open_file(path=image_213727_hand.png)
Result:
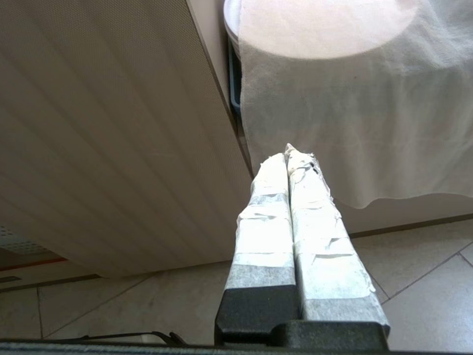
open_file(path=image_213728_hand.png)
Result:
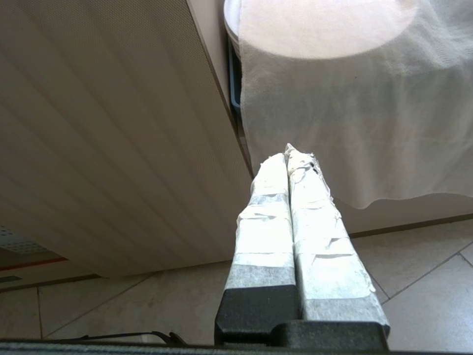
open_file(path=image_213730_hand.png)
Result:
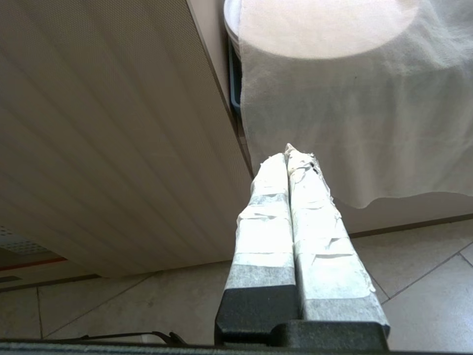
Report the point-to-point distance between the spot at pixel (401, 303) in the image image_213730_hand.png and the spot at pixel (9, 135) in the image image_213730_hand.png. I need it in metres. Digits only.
0.695
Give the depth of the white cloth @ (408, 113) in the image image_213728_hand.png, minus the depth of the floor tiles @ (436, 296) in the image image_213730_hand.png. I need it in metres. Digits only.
-0.223
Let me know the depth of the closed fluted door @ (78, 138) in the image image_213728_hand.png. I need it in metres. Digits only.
0.376
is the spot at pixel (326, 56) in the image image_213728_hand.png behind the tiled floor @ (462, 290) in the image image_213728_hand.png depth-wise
No.
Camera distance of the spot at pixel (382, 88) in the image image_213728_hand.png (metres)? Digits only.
0.348
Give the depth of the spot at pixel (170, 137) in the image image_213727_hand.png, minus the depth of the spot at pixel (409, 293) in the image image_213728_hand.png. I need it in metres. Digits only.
-0.231
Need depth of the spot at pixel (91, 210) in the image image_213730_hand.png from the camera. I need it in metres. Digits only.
0.507
